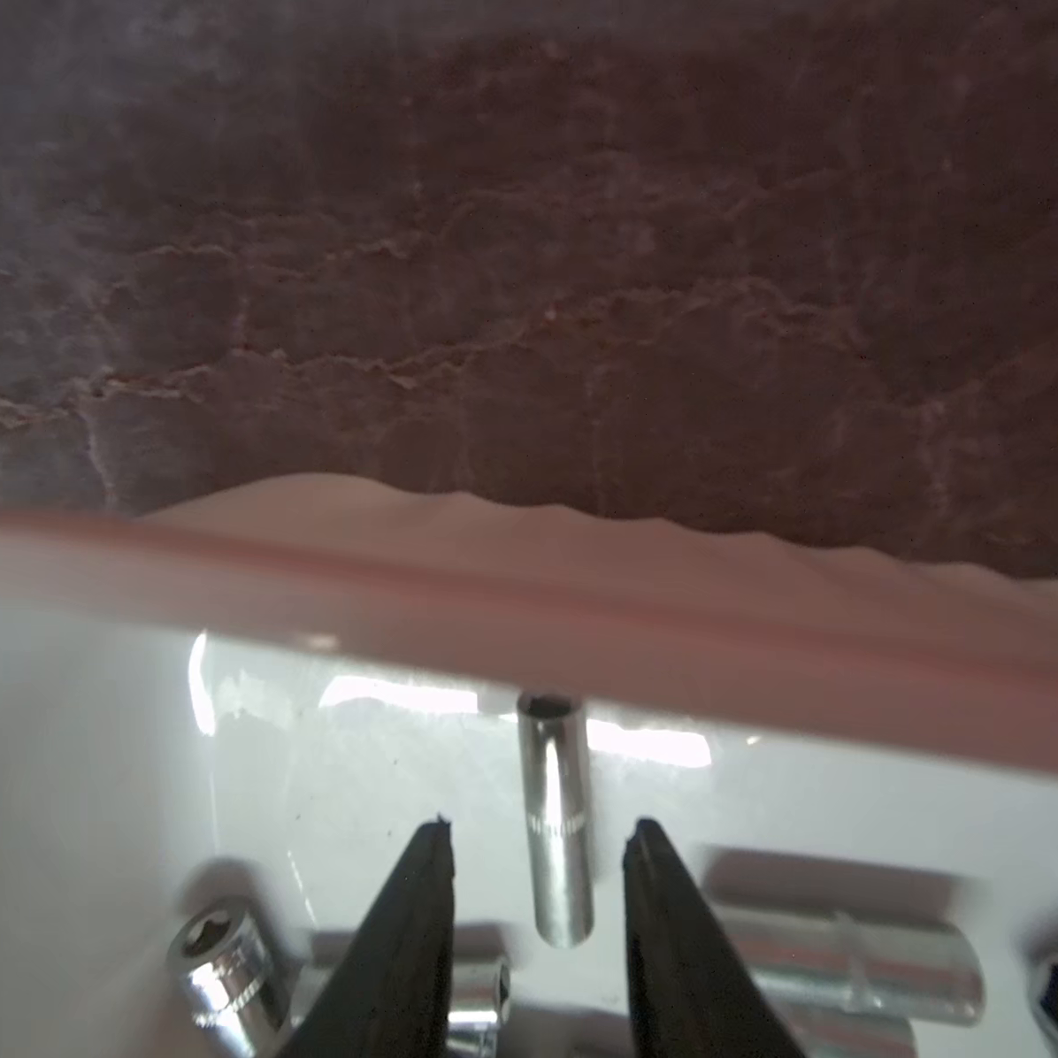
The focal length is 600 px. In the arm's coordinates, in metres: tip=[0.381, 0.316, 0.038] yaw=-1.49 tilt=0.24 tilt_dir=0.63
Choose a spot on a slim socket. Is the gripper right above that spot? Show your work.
Slim socket: pixel (556, 828)
Going straight down, the gripper lands at: (542, 801)
Error right in the image ≈ 0.003 m
Error up in the image ≈ -0.005 m
Image right, in the arm's axes = (cos(yaw), sin(yaw)) = (cos(-1.49), sin(-1.49)) = (0.081, -0.997)
Image up, in the arm's axes = (-sin(yaw), cos(yaw)) = (0.997, 0.081)
Move = error right × image right + error up × image up = 0.003 × (0.081, -0.997) + (-0.005) × (0.997, 0.081) = (-0.005, -0.003) m
Goal = tip + move = (0.381, 0.316) + (-0.005, -0.003) = (0.376, 0.313) m
Distance to move = √((-0.005)² + (-0.003)²) = 0.006 m
Lined up (within 0.02 m)? 0.006 < 0.02, so yes
